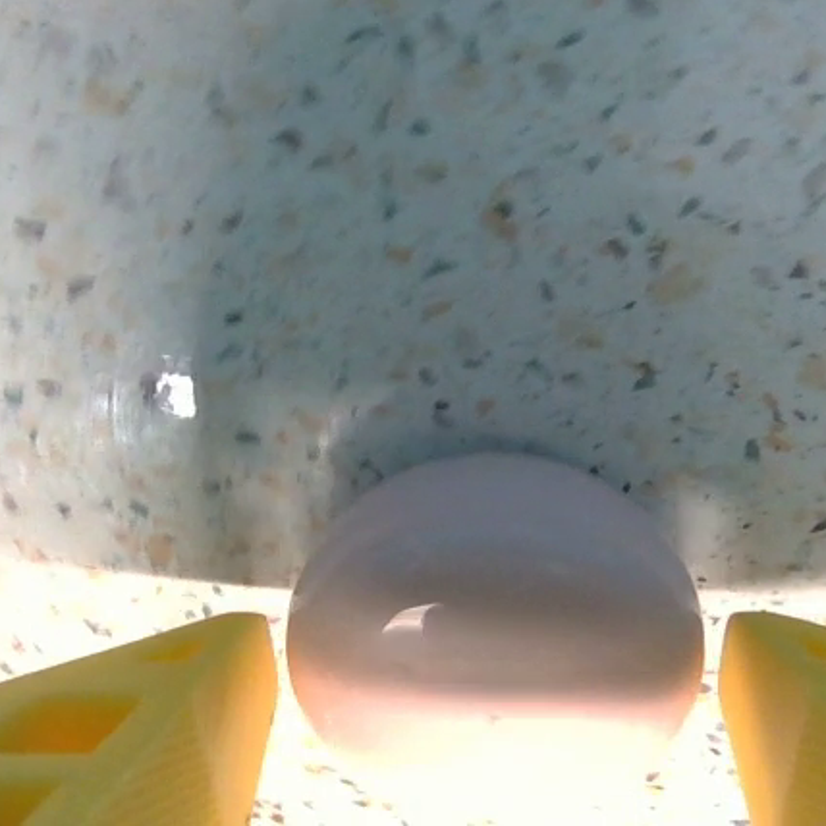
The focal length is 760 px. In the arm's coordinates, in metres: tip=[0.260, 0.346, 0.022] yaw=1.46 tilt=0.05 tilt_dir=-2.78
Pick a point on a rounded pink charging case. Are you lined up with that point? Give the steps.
Rounded pink charging case: at (493, 576)
Going straight down, the gripper lands at: (496, 651)
Error right in the picture ~ -0.001 m
Error up in the picture ~ 0.017 m
Picture right, in the arm's axes = (cos(yaw), sin(yaw)) = (cos(1.46), sin(1.46)) = (0.111, 0.994)
Picture up, in the arm's axes = (-sin(yaw), cos(yaw)) = (-0.994, 0.111)
Move = error right * picture right + error up * picture up = -0.001 * (0.111, 0.994) + 0.017 * (-0.994, 0.111) = (-0.017, 0.001) m
Goal = tip + move = (0.260, 0.346) + (-0.017, 0.001) = (0.243, 0.347) m
Distance to move = sqrt((-0.017)**2 + 0.001**2) = 0.017 m
Lined up (within 0.02 m)? 0.017 < 0.02, so yes
